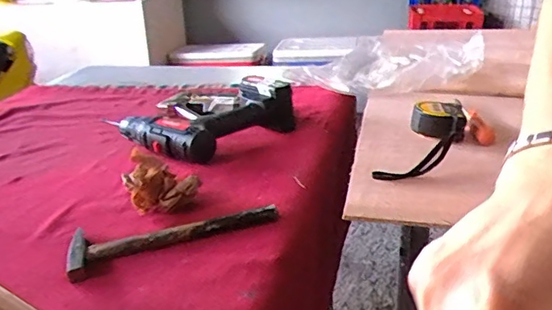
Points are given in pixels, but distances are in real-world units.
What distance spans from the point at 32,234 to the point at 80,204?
2.77 inches

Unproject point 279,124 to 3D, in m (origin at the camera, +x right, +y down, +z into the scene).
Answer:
(0.005, -0.045, 0.772)

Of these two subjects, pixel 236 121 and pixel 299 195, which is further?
pixel 236 121

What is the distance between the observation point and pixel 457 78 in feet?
3.031

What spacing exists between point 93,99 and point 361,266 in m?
1.024

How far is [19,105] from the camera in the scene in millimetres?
1003

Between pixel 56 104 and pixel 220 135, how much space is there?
46.9 cm

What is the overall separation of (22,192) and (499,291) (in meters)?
0.613

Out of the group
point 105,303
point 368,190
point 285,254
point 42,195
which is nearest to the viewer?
point 105,303

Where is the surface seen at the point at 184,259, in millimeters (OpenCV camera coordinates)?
(-85, 98, 481)

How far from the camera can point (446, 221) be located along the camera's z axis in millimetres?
494

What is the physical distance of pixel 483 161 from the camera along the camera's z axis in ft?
1.998

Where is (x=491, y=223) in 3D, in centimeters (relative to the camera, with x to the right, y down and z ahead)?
(9.9, 3.2, 23.6)

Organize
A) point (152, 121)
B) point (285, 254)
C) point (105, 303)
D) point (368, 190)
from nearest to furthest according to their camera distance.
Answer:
point (105, 303)
point (285, 254)
point (368, 190)
point (152, 121)

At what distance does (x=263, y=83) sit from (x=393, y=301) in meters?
1.012

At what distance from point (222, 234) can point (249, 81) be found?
0.341 meters

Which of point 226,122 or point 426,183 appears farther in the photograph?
point 226,122

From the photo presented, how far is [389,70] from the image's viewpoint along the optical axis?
100.7 centimetres

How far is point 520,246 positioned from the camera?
0.216 metres

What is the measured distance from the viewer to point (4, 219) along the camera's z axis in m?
0.585

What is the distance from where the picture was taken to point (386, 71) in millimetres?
1006

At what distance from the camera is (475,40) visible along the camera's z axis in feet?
3.398

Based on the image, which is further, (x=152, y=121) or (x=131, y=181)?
(x=152, y=121)
